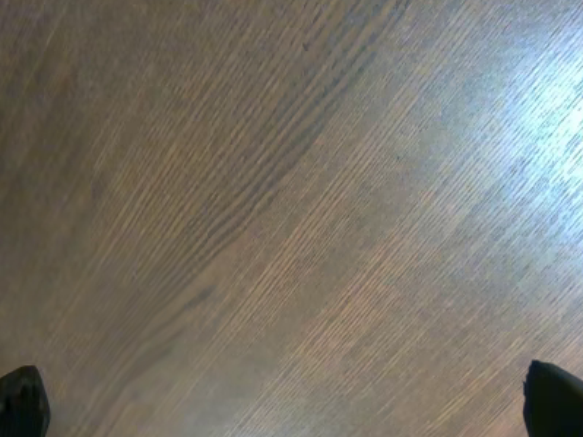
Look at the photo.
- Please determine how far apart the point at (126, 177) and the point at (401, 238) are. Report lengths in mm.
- 167 mm
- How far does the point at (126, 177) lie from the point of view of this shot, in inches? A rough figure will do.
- 11 in
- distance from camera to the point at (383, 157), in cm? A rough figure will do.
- 27 cm
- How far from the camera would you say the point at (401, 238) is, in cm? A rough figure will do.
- 29 cm
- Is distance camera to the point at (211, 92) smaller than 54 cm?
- yes
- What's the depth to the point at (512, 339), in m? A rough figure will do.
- 0.31 m
